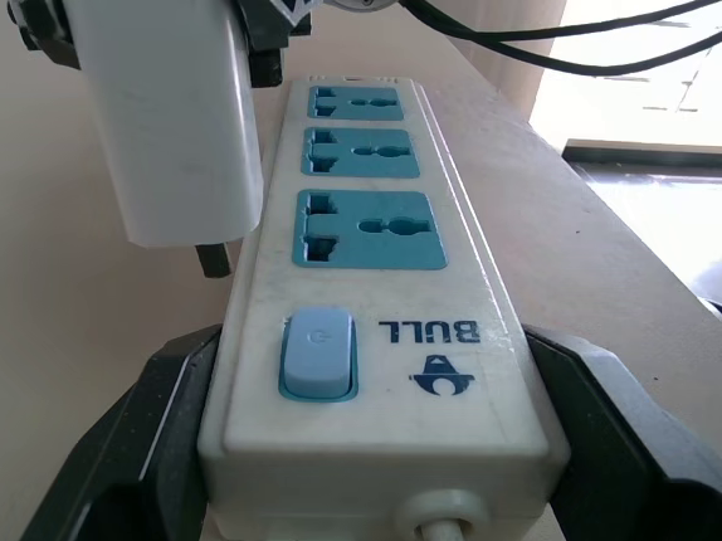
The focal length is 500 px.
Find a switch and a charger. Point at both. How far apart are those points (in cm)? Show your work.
Switch: at (320, 355), depth ≈ 8.1 cm
Charger: at (183, 118), depth ≈ 7.5 cm
Difference across the image ≈ 4.2 cm
Depth difference = 8.1 - 7.5 = 0.6 cm
Distance = √(difference across the image² + depth difference²) = √(4.2² + 0.6²) = 4.2 cm
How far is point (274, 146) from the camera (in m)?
0.15
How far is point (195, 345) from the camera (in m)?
0.09
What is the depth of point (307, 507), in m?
0.08
